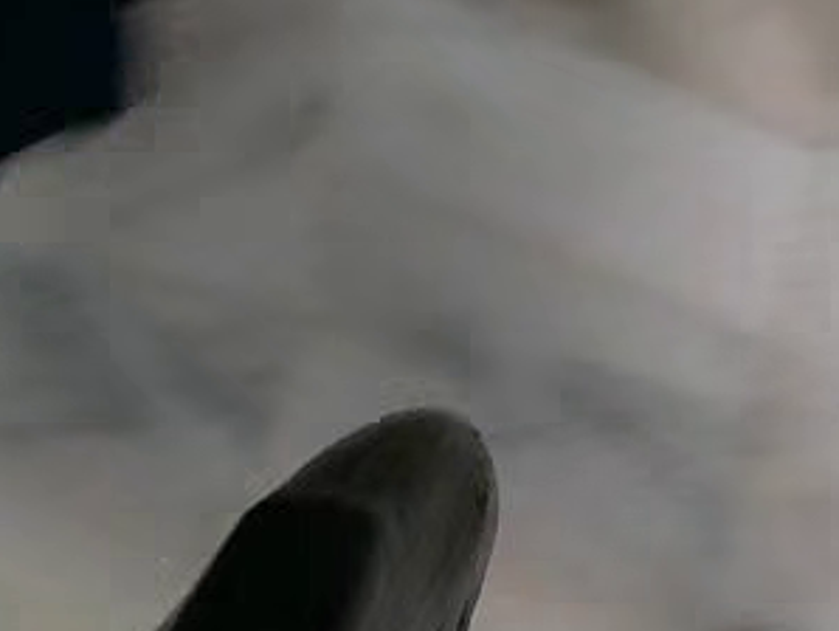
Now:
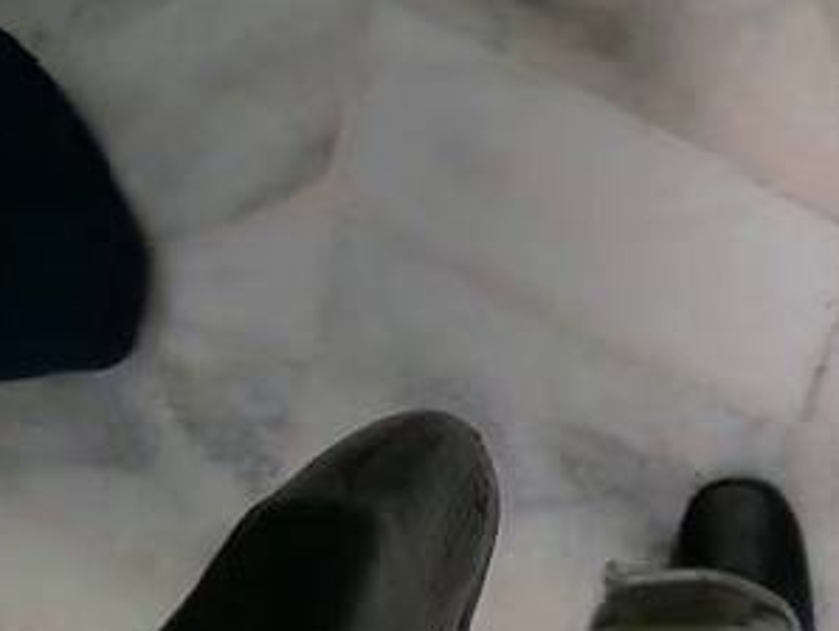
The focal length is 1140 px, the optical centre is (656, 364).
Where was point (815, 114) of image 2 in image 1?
[779, 45]
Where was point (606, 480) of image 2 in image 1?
[597, 406]
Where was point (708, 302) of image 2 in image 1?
[686, 229]
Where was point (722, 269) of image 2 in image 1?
[698, 197]
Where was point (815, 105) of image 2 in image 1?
[779, 37]
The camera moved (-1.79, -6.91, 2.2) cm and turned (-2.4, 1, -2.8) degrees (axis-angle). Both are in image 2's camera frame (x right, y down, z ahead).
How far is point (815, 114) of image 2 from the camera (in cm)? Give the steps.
In image 1: (779, 45)
Lens distortion: small
Corrected for the turn = (779, 45) rotated by (2.4, -1, 2.8) degrees = (777, 0)
Disparity in y = 0 - 114 = -114 px
Pixels from centre = 0 - 364 = -364 px
Depth = (focal length * move down - pixels from centre * move ahead) / disparity = (1140 * (-6.91) - (-364) * 2.2) / (-114) = (-7877.4 - (-800.8)) / (-114) = -7076.6 / (-114) = 62.1 cm
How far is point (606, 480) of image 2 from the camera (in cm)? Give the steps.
In image 1: (597, 406)
Lens distortion: small
Corrected for the turn = (597, 406) rotated by (2.4, -1, 2.8) degrees = (576, 355)
Disparity in y = 355 - 480 = -125 px
Pixels from centre = 355 - 364 = -9 px
Depth = (focal length * move down - pixels from centre * move ahead) / disparity = (1140 * (-6.91) - (-9) * 2.2) / (-125) = (-7877.4 - (-19.8)) / (-125) = -7857.6 / (-125) = 62.9 cm
